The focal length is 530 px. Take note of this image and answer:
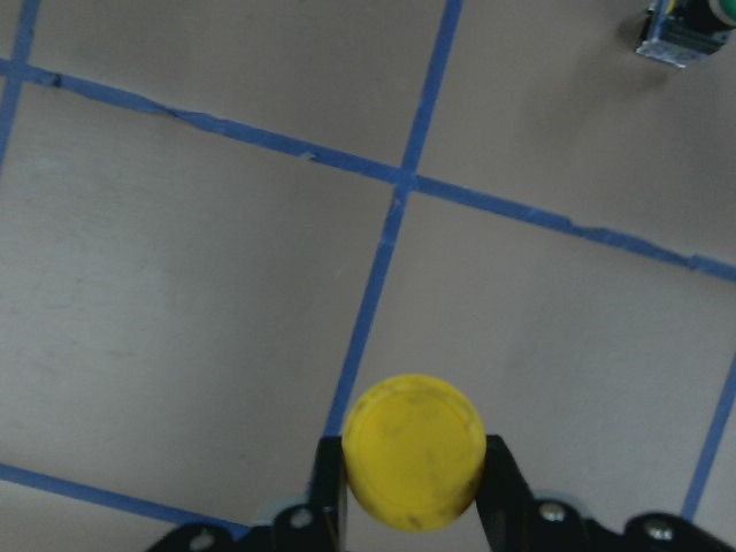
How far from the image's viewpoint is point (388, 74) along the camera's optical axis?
319 mm

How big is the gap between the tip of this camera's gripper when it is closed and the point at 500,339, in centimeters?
18.9

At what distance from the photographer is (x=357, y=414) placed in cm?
14.8

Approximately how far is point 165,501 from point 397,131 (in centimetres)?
27.3

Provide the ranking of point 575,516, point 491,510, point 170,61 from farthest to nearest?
point 170,61 → point 491,510 → point 575,516

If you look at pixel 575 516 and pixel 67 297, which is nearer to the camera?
pixel 575 516

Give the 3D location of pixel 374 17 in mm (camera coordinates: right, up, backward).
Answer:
(2, 153, -316)

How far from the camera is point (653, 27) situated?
0.304 metres

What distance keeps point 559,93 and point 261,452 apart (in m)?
0.287

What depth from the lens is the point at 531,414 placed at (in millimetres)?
339

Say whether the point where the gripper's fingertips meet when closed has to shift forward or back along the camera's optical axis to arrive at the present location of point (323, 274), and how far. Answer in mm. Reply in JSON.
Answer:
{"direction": "forward", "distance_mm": 168}

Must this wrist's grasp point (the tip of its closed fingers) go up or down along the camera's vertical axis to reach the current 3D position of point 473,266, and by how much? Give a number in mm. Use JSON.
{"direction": "up", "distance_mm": 64}

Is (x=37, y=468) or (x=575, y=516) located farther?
(x=37, y=468)

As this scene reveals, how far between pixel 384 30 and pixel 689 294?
0.249m

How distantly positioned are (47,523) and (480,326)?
0.301m

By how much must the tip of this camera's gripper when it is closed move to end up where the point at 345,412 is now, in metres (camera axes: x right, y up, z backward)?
(-0.027, -0.028, -0.175)

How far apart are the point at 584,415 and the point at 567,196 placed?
0.457 ft

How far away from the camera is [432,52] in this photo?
12.55 inches

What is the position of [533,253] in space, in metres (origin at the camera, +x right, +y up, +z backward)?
(0.100, 0.014, -0.330)

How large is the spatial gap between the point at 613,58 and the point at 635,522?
0.970ft

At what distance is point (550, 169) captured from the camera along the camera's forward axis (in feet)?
1.071

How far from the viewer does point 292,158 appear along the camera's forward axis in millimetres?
322

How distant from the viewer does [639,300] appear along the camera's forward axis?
0.335 meters

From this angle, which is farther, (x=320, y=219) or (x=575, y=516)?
(x=320, y=219)

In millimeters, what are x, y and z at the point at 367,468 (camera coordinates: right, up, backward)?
(-1, -51, -142)

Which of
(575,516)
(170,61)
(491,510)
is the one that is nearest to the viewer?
(575,516)

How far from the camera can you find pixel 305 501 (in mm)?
122
